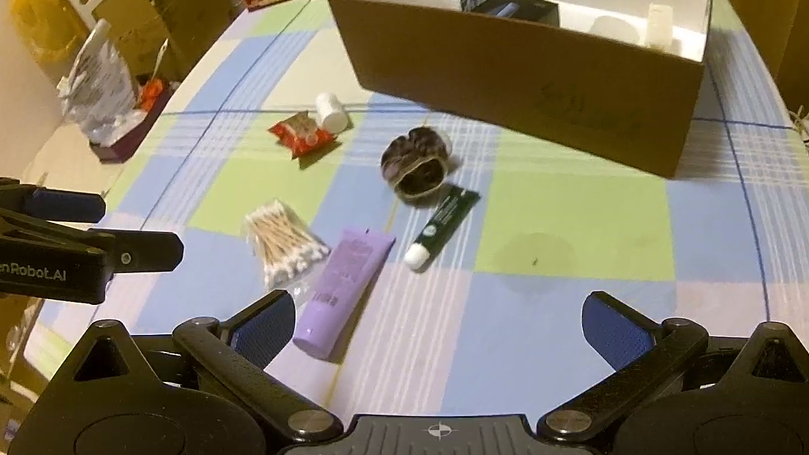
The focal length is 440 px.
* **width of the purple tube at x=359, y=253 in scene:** 33 mm
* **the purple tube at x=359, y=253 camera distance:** 325 mm
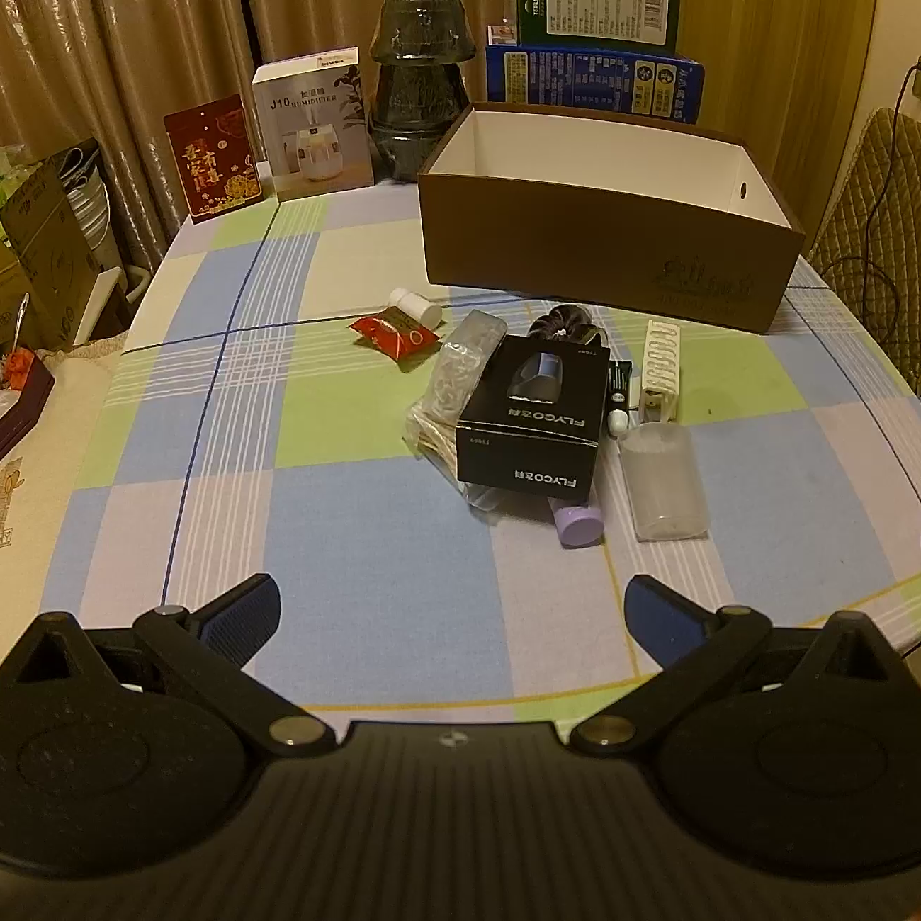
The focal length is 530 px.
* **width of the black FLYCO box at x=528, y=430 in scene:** 77 mm
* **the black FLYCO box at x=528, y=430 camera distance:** 284 mm
